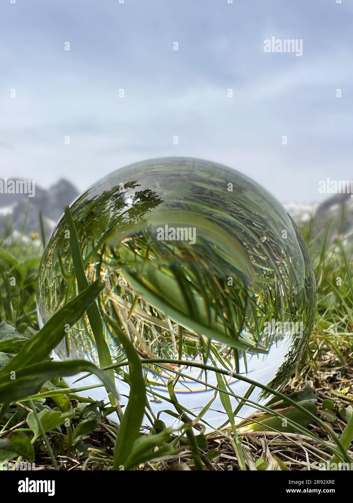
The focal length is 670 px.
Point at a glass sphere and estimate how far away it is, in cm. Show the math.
Pixel: (186, 280)
Opposite edges: (71, 207), (301, 350)
Span in pixels = sqrt((301 - 71)**2 + (350 - 207)**2) = 271 px
Real span ~ 8.0 cm
Depth = focal length * real span / span in pixels = 670 * 8.0 / 271 = 19.8 cm
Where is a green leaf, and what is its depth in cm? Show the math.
Pixel: (93, 307)
Opposite edges: (65, 209), (112, 381)
Span in pixels = sqrt((112 - 65)**2 + (381 - 209)**2) = 178 px
Real span ~ 4.9 cm
Depth = focal length * real span / span in pixels = 670 * 4.9 / 178 = 18.4 cm
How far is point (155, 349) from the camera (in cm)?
19.4
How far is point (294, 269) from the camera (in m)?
0.212
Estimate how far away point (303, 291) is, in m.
0.214
